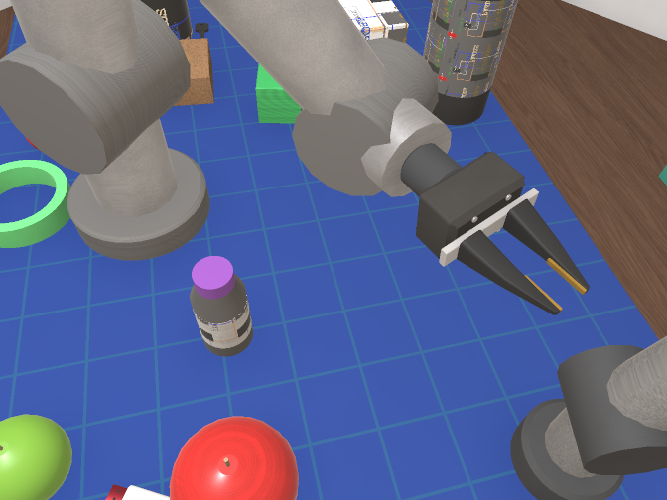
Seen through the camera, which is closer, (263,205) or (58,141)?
(58,141)

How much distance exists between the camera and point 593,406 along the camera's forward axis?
31.4 cm

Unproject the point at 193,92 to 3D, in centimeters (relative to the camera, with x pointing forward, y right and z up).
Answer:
(64.5, -16.8, 18.8)

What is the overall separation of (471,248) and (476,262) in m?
0.01

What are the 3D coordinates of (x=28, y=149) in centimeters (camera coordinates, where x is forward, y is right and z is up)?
(60.3, -33.8, 11.2)

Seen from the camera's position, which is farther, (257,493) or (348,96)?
(348,96)

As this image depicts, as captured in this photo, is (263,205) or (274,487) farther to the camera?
(263,205)

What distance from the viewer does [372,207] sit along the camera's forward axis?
0.56 meters

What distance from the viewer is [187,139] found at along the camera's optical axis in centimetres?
62.1

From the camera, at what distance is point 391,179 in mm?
450

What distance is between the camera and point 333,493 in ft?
1.29

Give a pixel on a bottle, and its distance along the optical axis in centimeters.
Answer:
(220, 307), 40.1 centimeters

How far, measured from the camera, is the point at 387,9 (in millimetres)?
670

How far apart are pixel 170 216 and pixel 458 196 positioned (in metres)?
0.27

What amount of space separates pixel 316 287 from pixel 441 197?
0.16 meters

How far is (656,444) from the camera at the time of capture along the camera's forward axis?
28.9cm

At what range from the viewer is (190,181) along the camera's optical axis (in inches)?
20.95

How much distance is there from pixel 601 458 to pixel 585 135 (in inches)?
79.18
